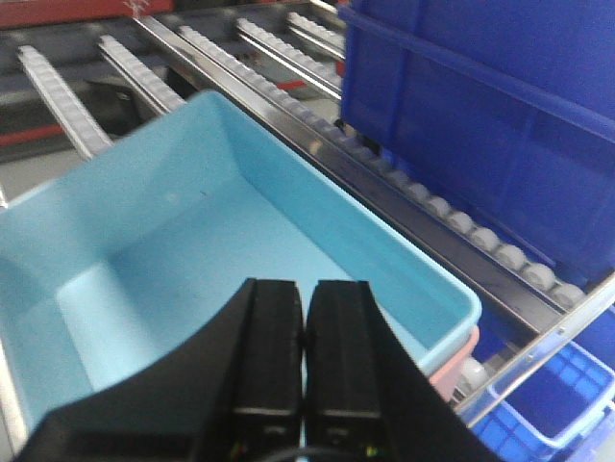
* **nearer of pixel (325, 384) and pixel (417, 309):** pixel (325, 384)
* **pixel (455, 310) camera range (centimeters):** 33
* **farther from camera (pixel (200, 31) vs pixel (348, 94)):** pixel (200, 31)
* **pixel (561, 92) distance to camera (centimeters):** 43
* **pixel (292, 48) depth estimate (centimeters):** 108
